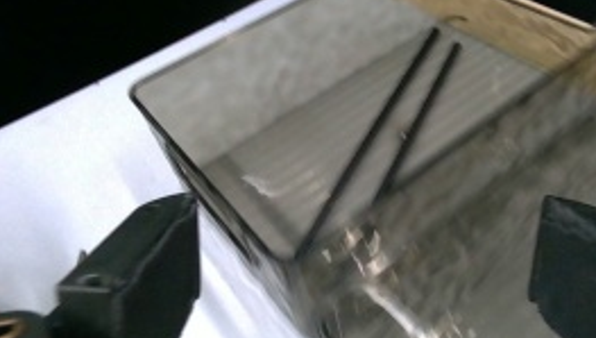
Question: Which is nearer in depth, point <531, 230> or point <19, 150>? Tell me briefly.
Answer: Looking at point <531, 230> and point <19, 150>, what sits nearer the lens is point <531, 230>.

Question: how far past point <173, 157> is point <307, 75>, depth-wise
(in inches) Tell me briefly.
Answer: Along the optical axis, point <307, 75> is offset behind point <173, 157> by 3.1 inches.

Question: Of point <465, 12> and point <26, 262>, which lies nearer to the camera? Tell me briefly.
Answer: Between point <26, 262> and point <465, 12>, the nearer to the camera turns out to be point <26, 262>.

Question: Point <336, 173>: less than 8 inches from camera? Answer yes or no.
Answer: no

